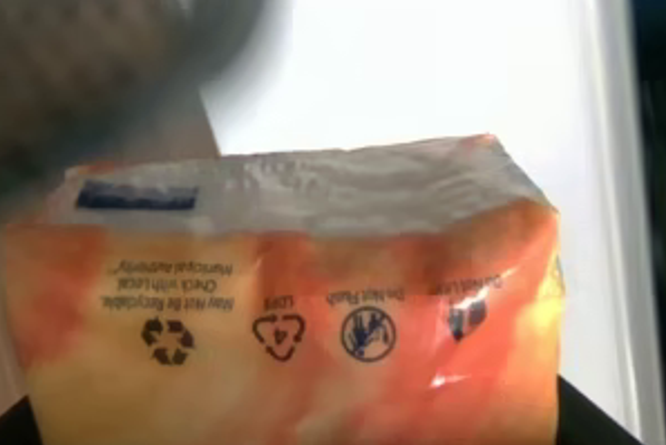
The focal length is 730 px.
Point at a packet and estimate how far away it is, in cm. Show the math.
Location: (284, 307)
Opposite edges: (14, 332), (557, 332)
Size in the image = 557 - 14 = 543 px
Actual size ≈ 5.0 cm
Distance from the camera = focal length · actual size / size in the image = 730 · 5.0 / 543 = 6.7 cm
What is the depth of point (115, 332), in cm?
6.6
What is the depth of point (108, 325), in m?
0.066
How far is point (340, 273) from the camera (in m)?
0.063
